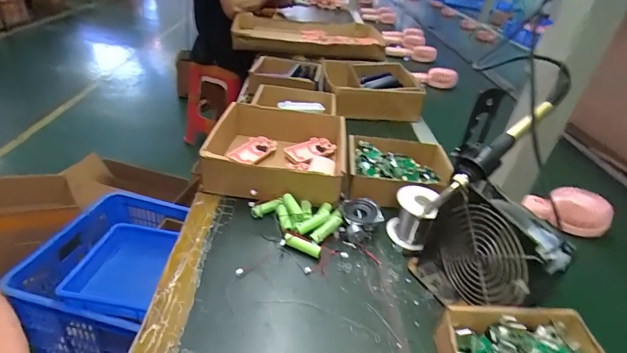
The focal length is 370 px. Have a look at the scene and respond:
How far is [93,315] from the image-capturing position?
772mm

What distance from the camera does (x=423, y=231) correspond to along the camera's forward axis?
486 mm

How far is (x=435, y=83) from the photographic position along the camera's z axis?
111.9cm

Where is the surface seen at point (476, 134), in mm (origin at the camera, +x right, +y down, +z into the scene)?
(163, -43, 370)

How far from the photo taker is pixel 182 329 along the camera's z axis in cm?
37.0

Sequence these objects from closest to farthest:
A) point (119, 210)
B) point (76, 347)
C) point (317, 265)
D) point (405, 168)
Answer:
1. point (317, 265)
2. point (405, 168)
3. point (76, 347)
4. point (119, 210)

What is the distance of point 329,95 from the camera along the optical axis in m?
0.759

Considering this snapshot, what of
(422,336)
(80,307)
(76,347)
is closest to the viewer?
(422,336)

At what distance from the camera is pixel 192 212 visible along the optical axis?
1.660 ft

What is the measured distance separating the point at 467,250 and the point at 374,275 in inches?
4.43

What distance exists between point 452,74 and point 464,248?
0.836 metres

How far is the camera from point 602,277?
22.41 inches

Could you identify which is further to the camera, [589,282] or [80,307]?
[80,307]

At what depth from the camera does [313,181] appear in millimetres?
518

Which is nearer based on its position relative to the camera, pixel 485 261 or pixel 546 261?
pixel 546 261

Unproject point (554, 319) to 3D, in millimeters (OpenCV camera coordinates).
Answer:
(236, 140, 361)

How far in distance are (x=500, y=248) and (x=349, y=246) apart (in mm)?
178

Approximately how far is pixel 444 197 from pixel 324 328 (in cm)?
18.3

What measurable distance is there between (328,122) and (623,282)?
528 millimetres

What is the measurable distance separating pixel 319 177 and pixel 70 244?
2.732 ft

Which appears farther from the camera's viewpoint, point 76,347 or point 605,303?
point 76,347

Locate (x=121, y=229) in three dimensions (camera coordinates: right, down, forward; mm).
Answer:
(-492, 136, 947)

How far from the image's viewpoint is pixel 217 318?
0.386m
